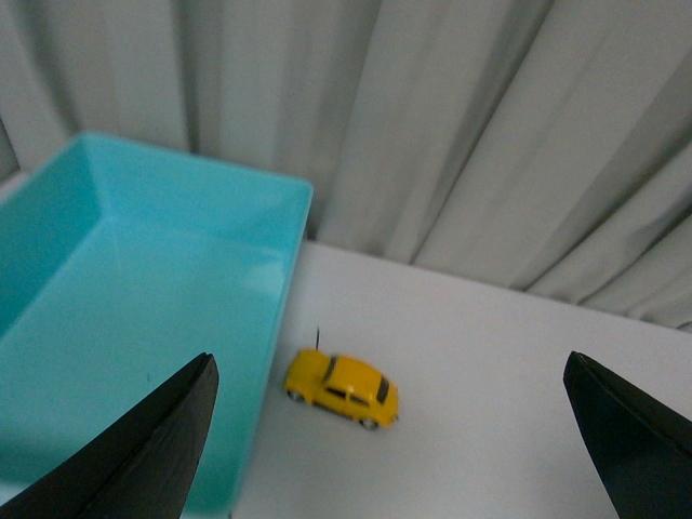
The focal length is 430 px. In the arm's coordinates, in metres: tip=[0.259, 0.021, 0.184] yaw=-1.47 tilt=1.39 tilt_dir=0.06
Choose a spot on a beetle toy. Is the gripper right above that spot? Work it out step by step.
Beetle toy: at (343, 390)
Where the gripper would land: below the picture
Gap right in the picture: about 0.042 m
Gap up in the picture: about 0.146 m
Picture right, in the arm's axes = (cos(yaw), sin(yaw)) = (cos(-1.47), sin(-1.47)) = (0.101, -0.995)
Picture up, in the arm's axes = (-sin(yaw), cos(yaw)) = (0.995, 0.101)
Move = gap right * picture right + gap up * picture up = 0.042 * (0.101, -0.995) + 0.146 * (0.995, 0.101) = (0.150, -0.027) m
Target = tip + move = (0.259, 0.021) + (0.150, -0.027) = (0.409, -0.006) m
Length of the move = sqrt(0.150^2 + (-0.027)^2) = 0.152 m
Lined up (within 0.02 m)? 0.152 >= 0.02, so no
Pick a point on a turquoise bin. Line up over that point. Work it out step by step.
Turquoise bin: at (142, 325)
Where the gripper would land: below the picture
Gap right in the picture: about -0.144 m
Gap up in the picture: about 0.204 m
Picture right, in the arm's axes = (cos(yaw), sin(yaw)) = (cos(-1.47), sin(-1.47)) = (0.101, -0.995)
Picture up, in the arm's axes = (-sin(yaw), cos(yaw)) = (0.995, 0.101)
Move = gap right * picture right + gap up * picture up = -0.144 * (0.101, -0.995) + 0.204 * (0.995, 0.101) = (0.188, 0.164) m
Target = tip + move = (0.259, 0.021) + (0.188, 0.164) = (0.447, 0.185) m
Length of the move = sqrt(0.188^2 + 0.164^2) = 0.249 m
Lined up before the move (within 0.02 m)? 0.249 >= 0.02, so no
